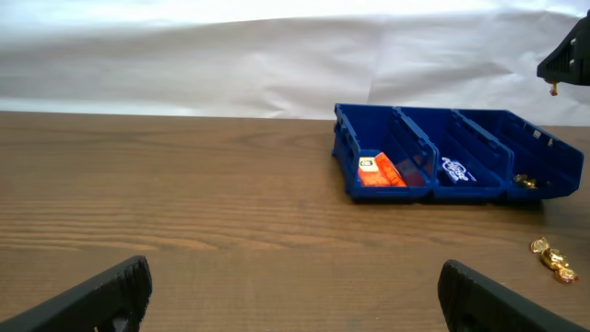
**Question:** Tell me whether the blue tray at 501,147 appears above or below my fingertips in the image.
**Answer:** Above

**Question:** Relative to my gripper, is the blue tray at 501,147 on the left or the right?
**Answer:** Right

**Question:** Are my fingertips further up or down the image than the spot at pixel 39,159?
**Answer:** Down

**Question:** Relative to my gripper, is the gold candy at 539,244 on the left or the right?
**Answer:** Right

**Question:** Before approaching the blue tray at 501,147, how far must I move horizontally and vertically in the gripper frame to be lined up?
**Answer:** Right by 254 mm, then down by 74 mm

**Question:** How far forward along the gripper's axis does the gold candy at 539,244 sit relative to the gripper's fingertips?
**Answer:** Around 207 mm

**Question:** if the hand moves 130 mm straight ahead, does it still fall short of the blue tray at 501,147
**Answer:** Yes

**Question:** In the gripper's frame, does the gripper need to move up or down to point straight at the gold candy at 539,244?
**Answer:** Down

